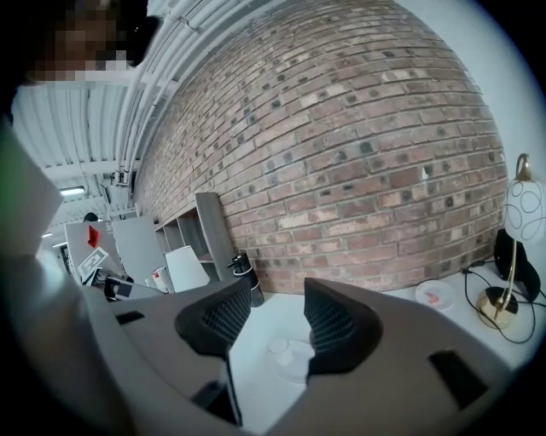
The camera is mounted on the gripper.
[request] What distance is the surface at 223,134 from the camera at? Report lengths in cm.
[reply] Close to 56.4 cm.
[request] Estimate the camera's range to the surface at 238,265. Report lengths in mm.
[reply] The depth is 509 mm.
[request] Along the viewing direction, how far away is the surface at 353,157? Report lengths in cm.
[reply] Close to 34.7 cm.
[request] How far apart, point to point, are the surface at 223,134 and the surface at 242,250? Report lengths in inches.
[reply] 23.9 in or so.
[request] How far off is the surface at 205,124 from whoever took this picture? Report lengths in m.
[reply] About 0.620 m from the camera.
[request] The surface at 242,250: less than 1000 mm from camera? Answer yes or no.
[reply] yes
